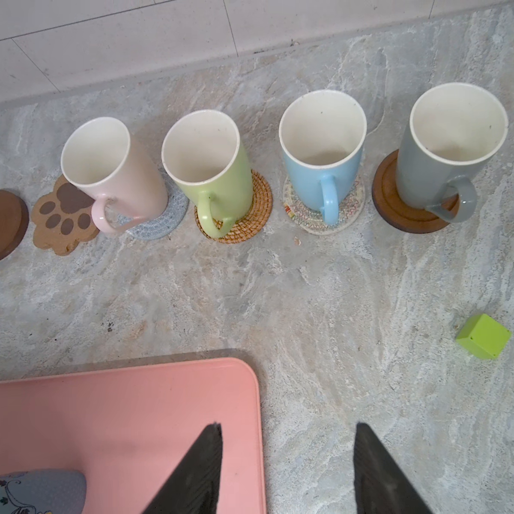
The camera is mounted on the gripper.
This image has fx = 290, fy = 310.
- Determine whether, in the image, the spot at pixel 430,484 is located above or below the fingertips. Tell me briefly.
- In the image, the spot at pixel 430,484 is below the fingertips.
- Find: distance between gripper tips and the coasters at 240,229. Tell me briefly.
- roughly 303 mm
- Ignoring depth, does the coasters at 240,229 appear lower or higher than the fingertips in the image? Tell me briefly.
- In the image, the coasters at 240,229 appears higher than the fingertips.
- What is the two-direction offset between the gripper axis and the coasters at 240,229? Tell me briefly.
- Go 58 mm left and 34 mm down.
